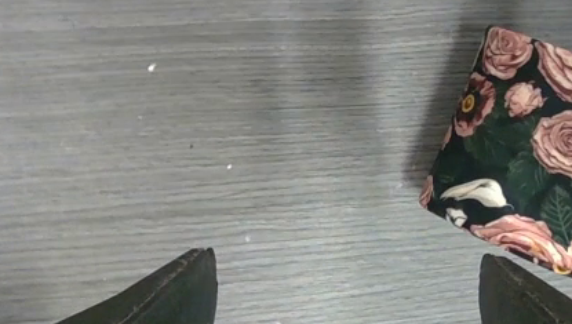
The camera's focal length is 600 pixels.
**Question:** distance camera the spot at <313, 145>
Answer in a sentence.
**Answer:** The estimated depth of the spot at <313, 145> from the camera is 23.3 cm.

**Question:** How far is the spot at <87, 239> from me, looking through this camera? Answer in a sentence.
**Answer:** The z-distance from the camera to the spot at <87, 239> is 23.7 cm.

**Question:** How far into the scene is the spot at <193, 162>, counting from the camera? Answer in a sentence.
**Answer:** The spot at <193, 162> appears at a camera distance of 23.2 cm.

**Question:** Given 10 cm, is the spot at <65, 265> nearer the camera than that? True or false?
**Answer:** False

